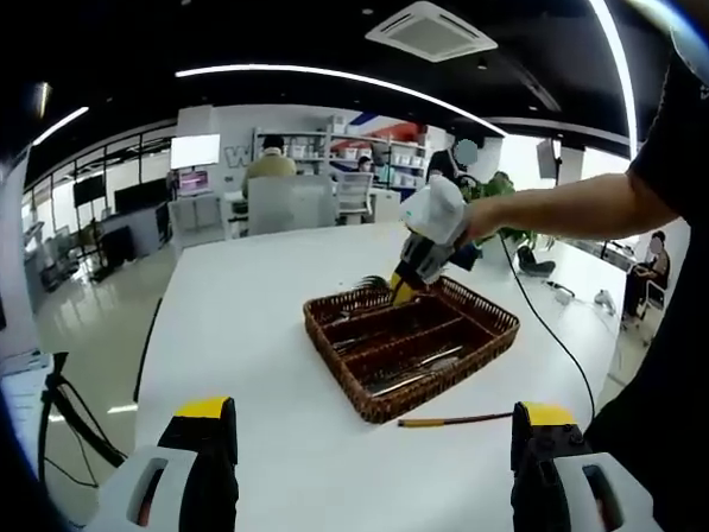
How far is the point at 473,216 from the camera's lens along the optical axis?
1.034 ft

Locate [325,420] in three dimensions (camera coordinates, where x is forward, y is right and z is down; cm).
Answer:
(27.6, -4.1, 19.6)

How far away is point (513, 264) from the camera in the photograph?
852 mm

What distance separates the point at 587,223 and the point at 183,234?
2207 millimetres

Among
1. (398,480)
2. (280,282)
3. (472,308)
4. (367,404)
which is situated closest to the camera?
(398,480)

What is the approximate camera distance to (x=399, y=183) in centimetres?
497.2

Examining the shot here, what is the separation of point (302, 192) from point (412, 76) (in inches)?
135.46

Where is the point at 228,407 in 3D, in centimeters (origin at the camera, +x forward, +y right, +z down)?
(8.8, -5.7, 6.1)

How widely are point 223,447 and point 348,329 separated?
0.368 metres

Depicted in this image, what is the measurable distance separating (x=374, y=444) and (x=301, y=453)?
0.089 metres

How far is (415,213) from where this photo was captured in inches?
11.47

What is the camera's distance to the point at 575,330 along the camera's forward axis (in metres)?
0.435

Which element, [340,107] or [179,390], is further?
[340,107]

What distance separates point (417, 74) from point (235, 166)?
349.9cm

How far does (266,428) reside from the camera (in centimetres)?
25.3

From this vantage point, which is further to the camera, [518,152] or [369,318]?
[518,152]

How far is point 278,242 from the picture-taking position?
95.3cm

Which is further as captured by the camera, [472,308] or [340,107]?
[340,107]

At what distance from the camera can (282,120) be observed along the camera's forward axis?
4032 mm

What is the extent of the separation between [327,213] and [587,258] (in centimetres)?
170.6

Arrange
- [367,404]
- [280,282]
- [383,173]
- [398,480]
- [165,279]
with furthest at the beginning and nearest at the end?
[383,173], [165,279], [280,282], [367,404], [398,480]

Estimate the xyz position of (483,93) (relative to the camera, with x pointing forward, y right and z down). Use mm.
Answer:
(3163, 2131, -3076)

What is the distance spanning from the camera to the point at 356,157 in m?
4.630
